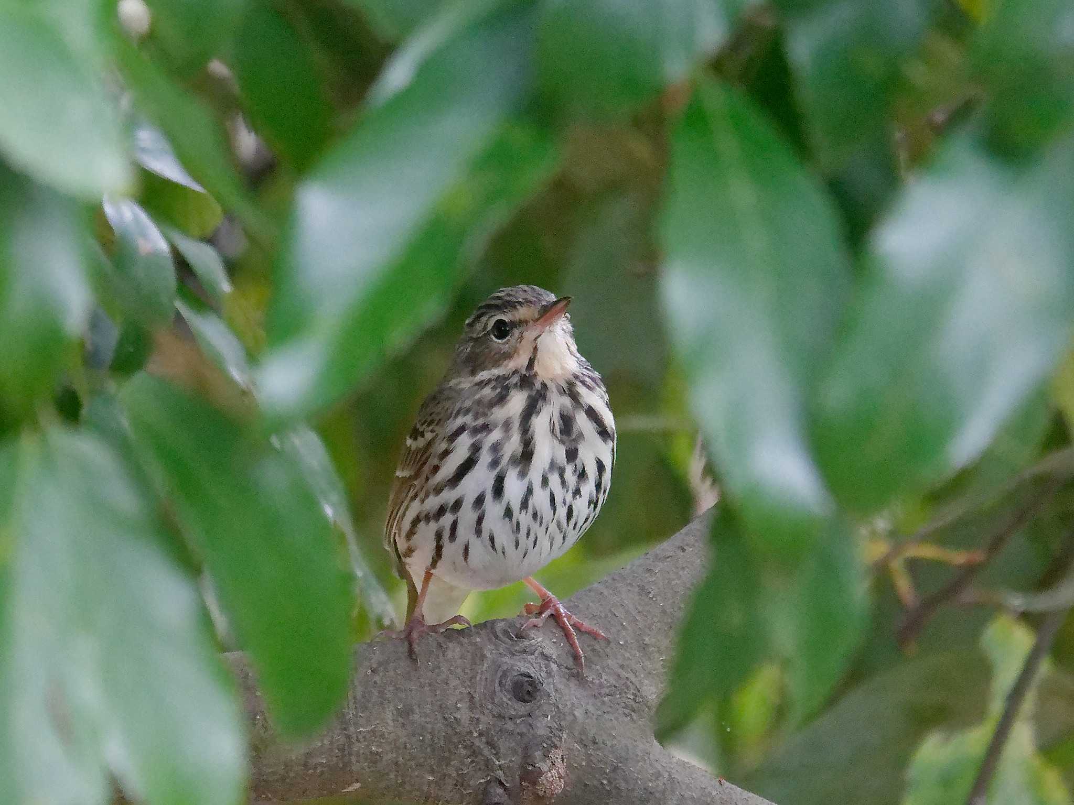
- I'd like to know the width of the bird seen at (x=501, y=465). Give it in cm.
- 5.8 centimeters wide.
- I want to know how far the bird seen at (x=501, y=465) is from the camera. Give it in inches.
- I'd estimate 21.3 inches.
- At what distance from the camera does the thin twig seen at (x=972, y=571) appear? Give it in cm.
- The depth is 53.5 centimeters.
